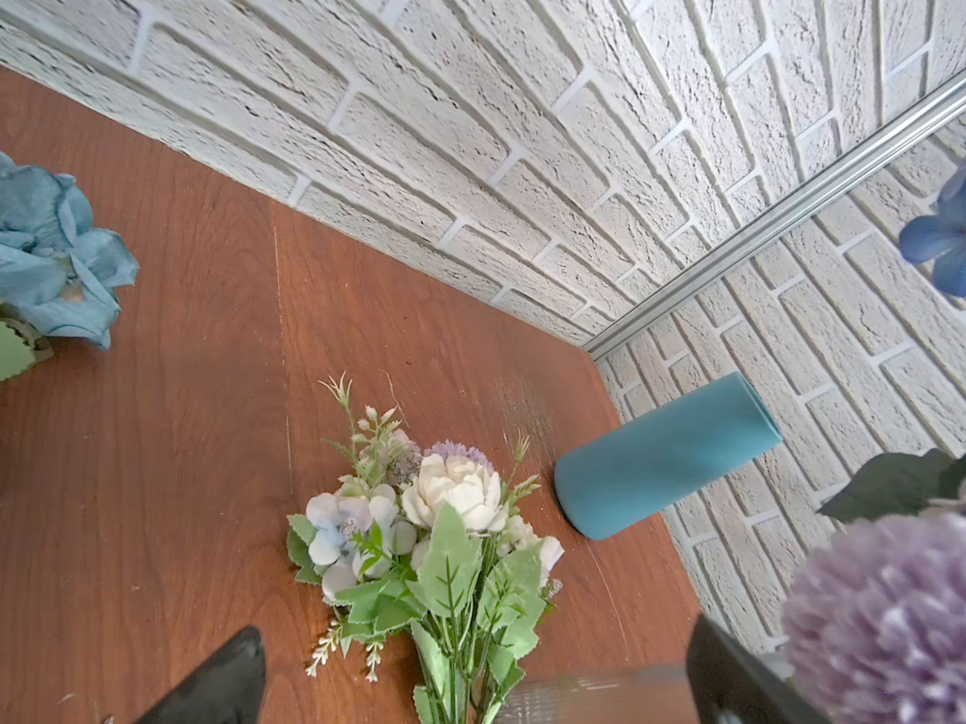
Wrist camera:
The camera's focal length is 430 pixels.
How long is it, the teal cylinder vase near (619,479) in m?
0.215 m
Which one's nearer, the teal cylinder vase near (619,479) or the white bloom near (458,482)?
The white bloom
